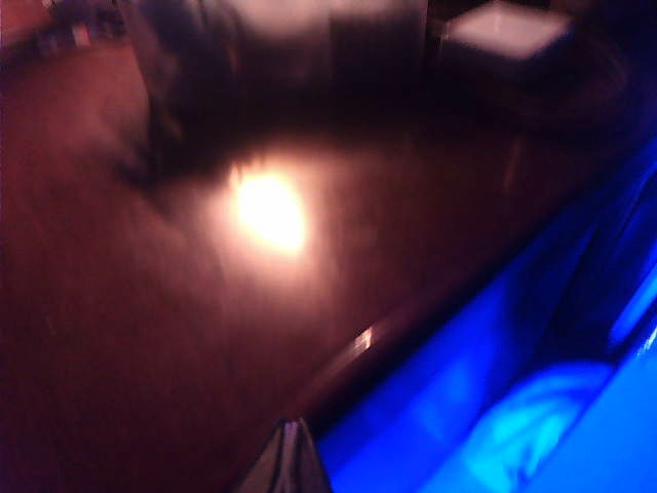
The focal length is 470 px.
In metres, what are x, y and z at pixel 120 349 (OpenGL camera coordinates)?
(-0.091, -0.044, -0.199)

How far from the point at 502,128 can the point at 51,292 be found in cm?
28.6

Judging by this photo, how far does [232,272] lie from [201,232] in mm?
37

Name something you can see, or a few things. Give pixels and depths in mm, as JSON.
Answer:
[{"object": "pale block", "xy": [508, 31], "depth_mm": 372}]

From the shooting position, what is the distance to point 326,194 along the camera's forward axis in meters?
0.274

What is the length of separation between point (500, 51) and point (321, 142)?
0.512ft

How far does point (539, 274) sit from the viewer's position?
27.5 centimetres

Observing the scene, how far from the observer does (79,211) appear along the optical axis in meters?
0.269

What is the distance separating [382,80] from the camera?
36.5 cm

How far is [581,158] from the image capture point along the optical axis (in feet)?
0.957

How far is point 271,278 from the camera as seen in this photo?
22.6cm

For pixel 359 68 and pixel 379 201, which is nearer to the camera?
pixel 379 201

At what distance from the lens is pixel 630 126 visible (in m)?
0.315

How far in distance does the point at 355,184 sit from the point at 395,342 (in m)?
0.112

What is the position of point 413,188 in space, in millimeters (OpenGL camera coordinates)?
(46, 33, -275)

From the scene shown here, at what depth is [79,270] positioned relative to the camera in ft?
0.768

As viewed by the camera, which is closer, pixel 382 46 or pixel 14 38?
pixel 382 46

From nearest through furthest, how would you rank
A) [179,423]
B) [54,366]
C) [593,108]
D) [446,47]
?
[179,423] < [54,366] < [593,108] < [446,47]
